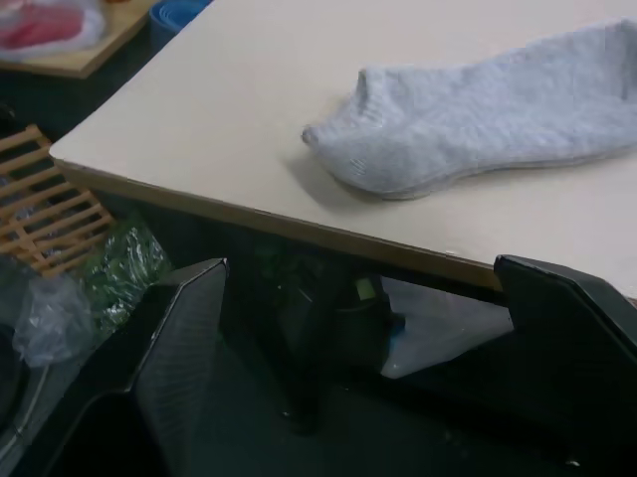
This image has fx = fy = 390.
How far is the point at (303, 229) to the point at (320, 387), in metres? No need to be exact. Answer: Close to 0.69 metres.
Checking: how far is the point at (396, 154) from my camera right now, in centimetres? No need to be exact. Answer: The point at (396, 154) sits about 18 centimetres away.
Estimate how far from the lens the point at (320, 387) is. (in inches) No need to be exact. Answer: Depth: 32 inches.
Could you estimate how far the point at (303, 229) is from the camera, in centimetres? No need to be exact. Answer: Depth: 20 centimetres.
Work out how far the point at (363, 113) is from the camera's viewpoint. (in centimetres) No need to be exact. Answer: Close to 22 centimetres.
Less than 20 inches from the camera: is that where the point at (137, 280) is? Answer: no
